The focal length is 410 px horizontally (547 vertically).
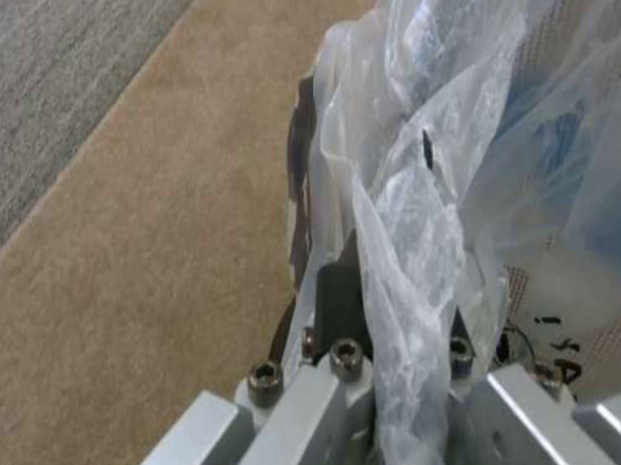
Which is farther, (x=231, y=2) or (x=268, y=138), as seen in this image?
(x=231, y=2)

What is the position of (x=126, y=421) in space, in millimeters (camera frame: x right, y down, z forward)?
(-154, 120, 344)

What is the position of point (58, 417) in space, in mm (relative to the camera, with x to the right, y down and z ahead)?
(-209, 116, 342)

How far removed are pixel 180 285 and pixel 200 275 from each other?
0.020 metres

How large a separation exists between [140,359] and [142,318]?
0.101 feet

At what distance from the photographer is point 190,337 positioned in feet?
1.245

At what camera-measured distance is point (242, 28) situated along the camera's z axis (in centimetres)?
58.0

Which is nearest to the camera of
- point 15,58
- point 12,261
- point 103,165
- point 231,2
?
point 12,261

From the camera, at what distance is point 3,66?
51.6 centimetres

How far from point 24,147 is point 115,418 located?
0.268m

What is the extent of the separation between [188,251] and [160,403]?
0.117 m

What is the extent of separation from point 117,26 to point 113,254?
274 millimetres

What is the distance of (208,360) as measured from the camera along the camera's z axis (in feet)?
1.220

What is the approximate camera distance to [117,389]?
35.5cm

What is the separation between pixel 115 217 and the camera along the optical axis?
16.97 inches

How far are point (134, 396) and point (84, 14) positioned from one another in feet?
1.367

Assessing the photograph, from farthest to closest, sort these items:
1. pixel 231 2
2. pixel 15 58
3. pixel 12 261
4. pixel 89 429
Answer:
pixel 231 2 > pixel 15 58 > pixel 12 261 > pixel 89 429

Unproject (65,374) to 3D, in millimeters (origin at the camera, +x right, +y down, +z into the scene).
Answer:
(-211, 93, 358)

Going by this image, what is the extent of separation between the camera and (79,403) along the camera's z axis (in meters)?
0.348

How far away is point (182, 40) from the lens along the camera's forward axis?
55.8 centimetres

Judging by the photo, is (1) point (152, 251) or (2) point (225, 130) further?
(2) point (225, 130)

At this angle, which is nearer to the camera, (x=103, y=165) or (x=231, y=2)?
(x=103, y=165)

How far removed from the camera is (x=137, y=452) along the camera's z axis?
0.335 m
